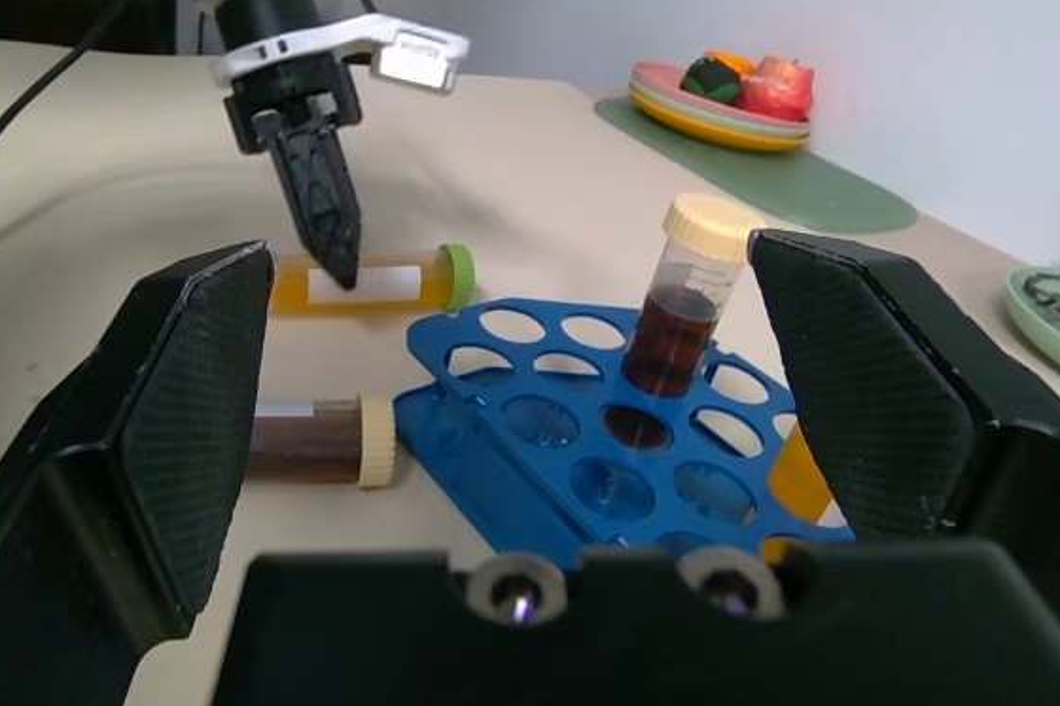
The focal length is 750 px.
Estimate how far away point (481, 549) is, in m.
0.257
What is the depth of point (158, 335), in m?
0.070
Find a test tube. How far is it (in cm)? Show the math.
Position in the image: (703, 258)
Endpoints: (640, 387), (725, 199)
Size in the image = sqrt((725 - 640)^2 + (387 - 199)^2) = 206 px
Actual size ≈ 7.6 cm
Depth = focal length * actual size / size in the image = 750 * 7.6 / 206 = 27.7 cm
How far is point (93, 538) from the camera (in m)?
0.062
